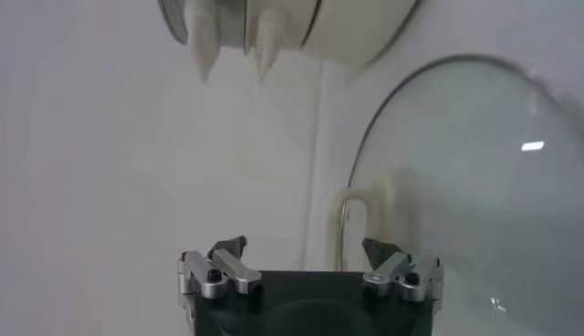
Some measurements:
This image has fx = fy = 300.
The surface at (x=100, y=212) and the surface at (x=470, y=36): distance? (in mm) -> Looks like 577 millimeters.
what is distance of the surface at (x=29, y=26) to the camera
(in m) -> The depth is 0.518 meters.
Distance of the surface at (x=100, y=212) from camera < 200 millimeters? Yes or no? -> no
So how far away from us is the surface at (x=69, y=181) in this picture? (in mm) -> About 512 millimeters from the camera.
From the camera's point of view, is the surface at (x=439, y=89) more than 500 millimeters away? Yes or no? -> no
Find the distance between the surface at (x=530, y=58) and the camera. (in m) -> Roughly 0.161 meters from the viewpoint.
